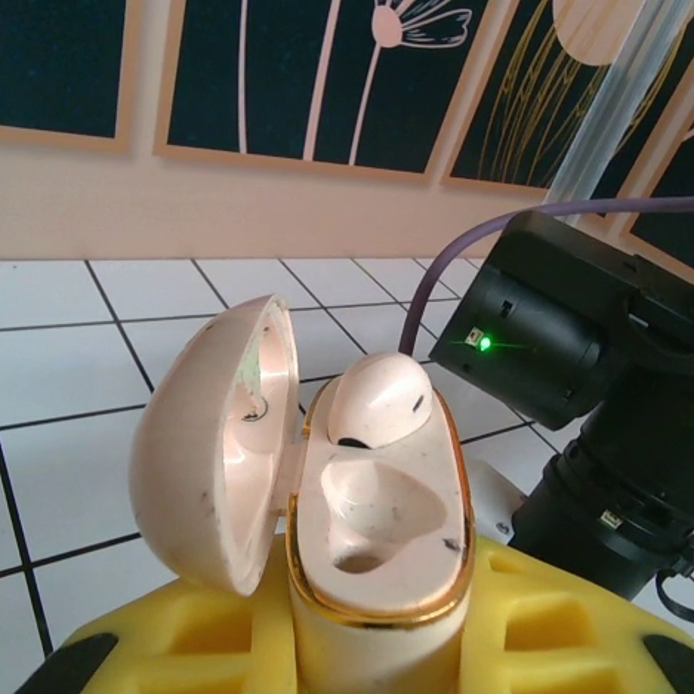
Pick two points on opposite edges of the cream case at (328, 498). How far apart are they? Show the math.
Physical span ≈ 4.5 cm
Edge pixels: (177, 356), (461, 623)
Span in the image = √((461 - 177)² + (623 - 356)²) = 390 px
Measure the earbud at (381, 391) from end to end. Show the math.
Physical span ≈ 1.4 cm
Edge pixels: (381, 354), (381, 446)
Span in the image = 446 - 354 = 92 px
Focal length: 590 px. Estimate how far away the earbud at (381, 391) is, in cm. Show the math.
Distance from the camera = focal length × physical span / span in the image = 590 × 1.4 / 92 = 9.0 cm
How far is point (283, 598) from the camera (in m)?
0.069
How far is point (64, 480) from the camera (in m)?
0.330
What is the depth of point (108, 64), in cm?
44.1
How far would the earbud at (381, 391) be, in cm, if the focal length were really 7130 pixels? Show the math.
Distance from the camera = focal length × physical span / span in the image = 7130 × 1.4 / 92 = 108.5 cm
